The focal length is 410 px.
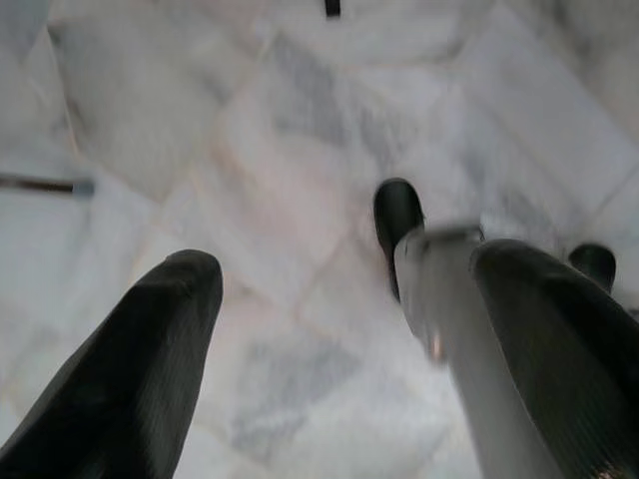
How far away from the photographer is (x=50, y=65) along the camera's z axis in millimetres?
648

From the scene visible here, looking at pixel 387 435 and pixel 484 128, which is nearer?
pixel 484 128

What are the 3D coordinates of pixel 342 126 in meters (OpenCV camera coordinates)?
(0.032, -0.176, 0.614)

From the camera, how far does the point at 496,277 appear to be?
92 millimetres

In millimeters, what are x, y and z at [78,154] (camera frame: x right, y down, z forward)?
(-397, -144, 654)

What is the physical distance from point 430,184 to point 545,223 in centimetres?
18.2

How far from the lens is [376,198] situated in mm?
612

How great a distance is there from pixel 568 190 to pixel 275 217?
1.458 feet

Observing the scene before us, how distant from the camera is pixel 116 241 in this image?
2.168 ft

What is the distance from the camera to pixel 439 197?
61.2cm

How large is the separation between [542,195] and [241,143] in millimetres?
465

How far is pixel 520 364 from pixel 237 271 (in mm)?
590

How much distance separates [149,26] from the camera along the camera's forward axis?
62.5 cm

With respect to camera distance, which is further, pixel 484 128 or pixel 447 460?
pixel 447 460

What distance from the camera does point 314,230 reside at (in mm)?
631

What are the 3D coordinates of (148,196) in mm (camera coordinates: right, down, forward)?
(-280, -74, 648)

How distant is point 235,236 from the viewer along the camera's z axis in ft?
2.10

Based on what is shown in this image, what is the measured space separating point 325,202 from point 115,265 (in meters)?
0.36

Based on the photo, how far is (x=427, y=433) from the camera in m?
0.64
